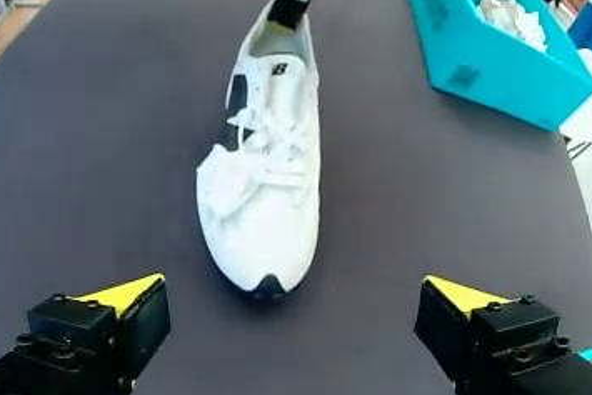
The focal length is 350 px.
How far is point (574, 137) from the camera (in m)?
1.245
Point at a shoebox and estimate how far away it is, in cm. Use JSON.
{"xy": [477, 62], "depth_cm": 45.5}
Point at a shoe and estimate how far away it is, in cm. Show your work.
Location: (259, 177)
Edge pixels: (210, 152), (319, 152)
Apparent span = 319 - 210 = 109 px
Physical span: about 9.2 cm
Distance from the camera = focal length * physical span / apparent span = 350 * 9.2 / 109 = 29.5 cm
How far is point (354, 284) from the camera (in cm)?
31.7
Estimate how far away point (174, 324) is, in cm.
25.9
